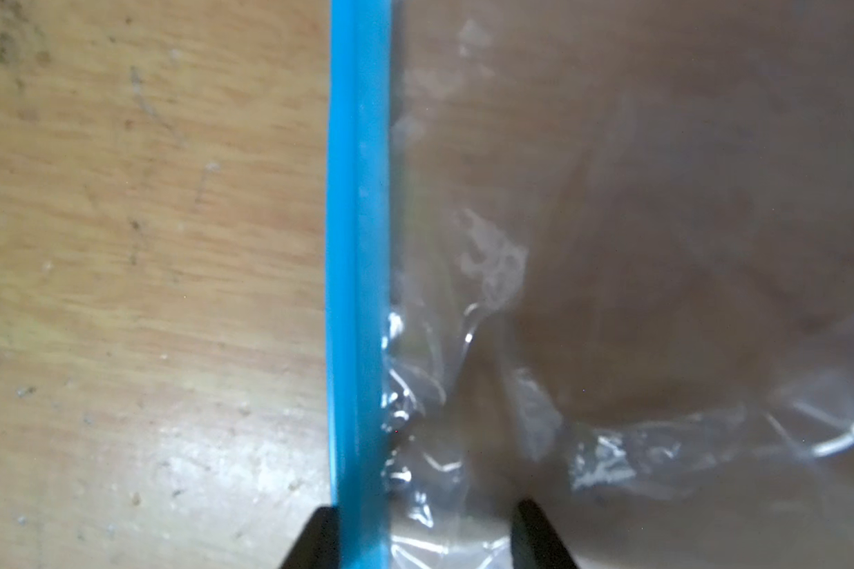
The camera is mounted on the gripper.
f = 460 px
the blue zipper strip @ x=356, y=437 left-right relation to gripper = left
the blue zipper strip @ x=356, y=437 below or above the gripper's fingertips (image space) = above
